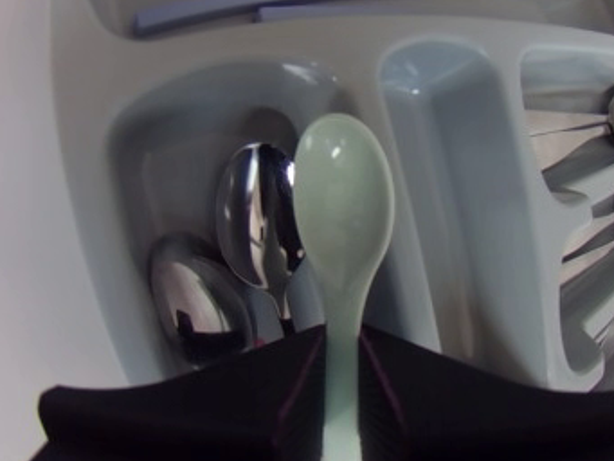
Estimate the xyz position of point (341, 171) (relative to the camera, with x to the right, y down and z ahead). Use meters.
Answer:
(0.007, -0.013, 0.089)

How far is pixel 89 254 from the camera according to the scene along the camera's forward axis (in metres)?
0.078

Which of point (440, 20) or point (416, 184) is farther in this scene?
point (416, 184)

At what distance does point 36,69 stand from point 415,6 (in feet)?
0.479

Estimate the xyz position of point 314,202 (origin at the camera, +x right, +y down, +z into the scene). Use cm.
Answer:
(0.2, -0.6, 9.1)

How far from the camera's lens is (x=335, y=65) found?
0.299ft

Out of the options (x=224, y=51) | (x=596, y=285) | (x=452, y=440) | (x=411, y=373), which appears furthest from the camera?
(x=596, y=285)

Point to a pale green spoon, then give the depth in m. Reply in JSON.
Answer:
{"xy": [339, 218], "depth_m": 0.090}

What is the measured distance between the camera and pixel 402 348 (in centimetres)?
7.5

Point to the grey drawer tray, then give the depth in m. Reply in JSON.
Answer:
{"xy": [481, 94], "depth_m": 0.111}

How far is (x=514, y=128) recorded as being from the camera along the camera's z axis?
10.8 centimetres

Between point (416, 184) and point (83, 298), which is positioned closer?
point (83, 298)

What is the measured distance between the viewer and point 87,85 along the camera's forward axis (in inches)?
3.02

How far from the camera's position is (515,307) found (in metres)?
0.120

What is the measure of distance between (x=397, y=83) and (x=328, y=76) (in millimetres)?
42

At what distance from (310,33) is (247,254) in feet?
0.190

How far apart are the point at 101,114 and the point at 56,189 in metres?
0.041

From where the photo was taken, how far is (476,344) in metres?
0.137

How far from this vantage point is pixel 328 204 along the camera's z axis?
3.55 inches
